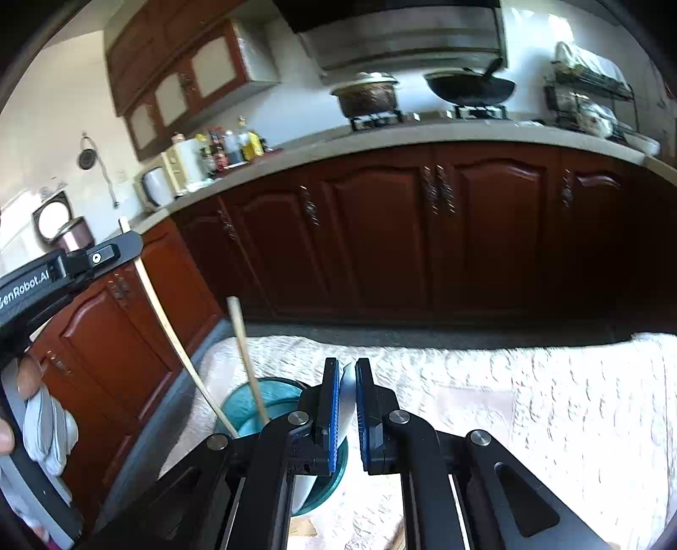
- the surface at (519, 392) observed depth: 236 mm
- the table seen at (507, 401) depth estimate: 239 mm
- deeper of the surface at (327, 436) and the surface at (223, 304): the surface at (223, 304)
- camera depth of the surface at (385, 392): 98 mm
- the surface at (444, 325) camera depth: 1009 mm
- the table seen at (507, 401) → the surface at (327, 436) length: 267 mm
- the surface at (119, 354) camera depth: 818 mm
